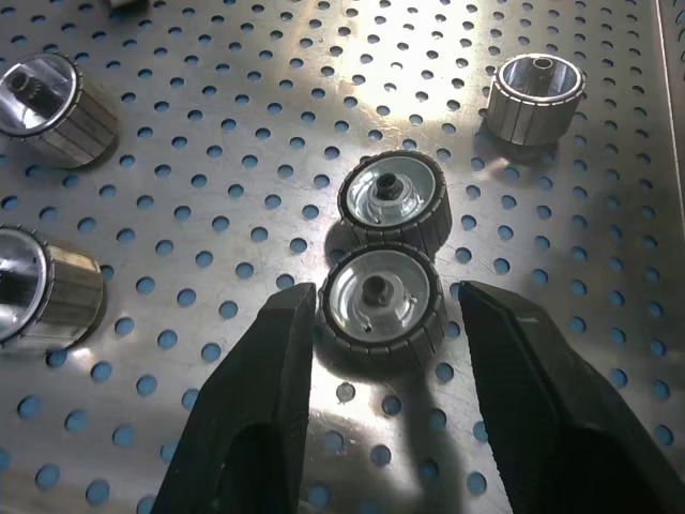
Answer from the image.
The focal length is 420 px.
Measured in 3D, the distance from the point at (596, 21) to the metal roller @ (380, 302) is 8.2 in.
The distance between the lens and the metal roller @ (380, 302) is 4.7 in.
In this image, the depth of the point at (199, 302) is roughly 5.5 in.
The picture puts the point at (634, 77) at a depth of 7.8 in.
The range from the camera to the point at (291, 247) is 5.9 in.
